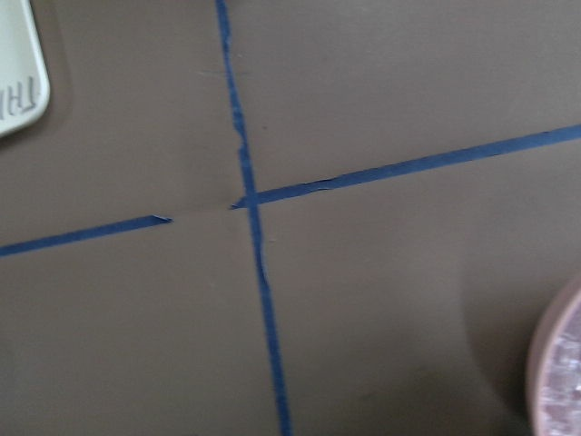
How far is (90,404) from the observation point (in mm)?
381

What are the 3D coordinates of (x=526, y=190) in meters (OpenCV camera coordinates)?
(0.174, -0.020, 0.311)

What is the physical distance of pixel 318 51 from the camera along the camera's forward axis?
0.345 meters

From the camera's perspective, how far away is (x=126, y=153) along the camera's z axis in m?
0.378

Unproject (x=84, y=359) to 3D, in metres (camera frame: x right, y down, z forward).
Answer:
(-0.189, 0.130, 0.383)

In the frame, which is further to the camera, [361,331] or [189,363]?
[189,363]

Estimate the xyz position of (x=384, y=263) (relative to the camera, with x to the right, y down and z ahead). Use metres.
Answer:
(0.073, 0.037, 0.331)

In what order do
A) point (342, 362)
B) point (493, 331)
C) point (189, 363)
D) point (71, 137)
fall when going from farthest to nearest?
point (71, 137)
point (189, 363)
point (342, 362)
point (493, 331)

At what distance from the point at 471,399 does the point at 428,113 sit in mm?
219

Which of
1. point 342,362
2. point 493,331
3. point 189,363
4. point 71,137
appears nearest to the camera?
point 493,331

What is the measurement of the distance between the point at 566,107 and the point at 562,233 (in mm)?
93

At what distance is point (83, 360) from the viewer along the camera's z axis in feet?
1.258

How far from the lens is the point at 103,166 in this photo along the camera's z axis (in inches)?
15.07

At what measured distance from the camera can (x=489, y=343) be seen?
1.028ft

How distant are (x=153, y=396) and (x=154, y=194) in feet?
0.582

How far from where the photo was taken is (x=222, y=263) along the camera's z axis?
0.358 metres

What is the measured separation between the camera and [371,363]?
1.088 feet

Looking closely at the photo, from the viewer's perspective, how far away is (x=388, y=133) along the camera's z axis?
332 mm

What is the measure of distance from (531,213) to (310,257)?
17.0 cm

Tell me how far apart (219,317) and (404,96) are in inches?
9.31

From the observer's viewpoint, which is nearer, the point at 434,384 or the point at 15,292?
the point at 434,384

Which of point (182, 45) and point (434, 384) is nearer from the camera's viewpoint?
point (434, 384)

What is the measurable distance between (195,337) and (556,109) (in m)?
0.337
